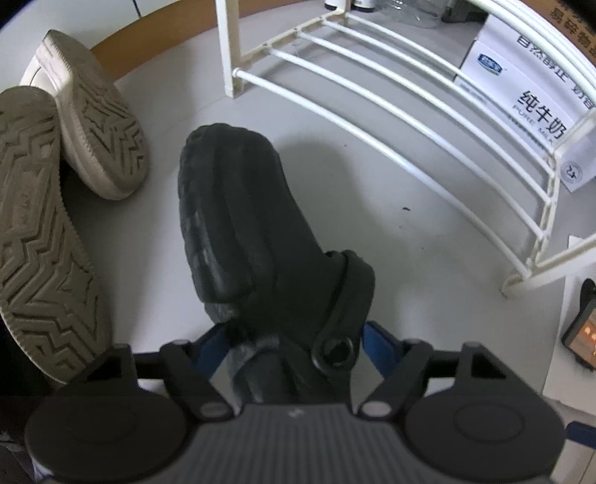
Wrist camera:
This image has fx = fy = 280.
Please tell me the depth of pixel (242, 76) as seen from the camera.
10.1 inches

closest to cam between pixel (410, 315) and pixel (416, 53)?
pixel (410, 315)

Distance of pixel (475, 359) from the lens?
3.1 inches

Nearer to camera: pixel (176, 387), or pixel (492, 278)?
pixel (176, 387)

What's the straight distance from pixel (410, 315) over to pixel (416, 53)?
17.0 inches

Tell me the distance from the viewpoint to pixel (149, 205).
10.0 inches

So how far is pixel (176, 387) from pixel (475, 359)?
3.9 inches

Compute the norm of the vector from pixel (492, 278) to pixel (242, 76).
14.0 inches

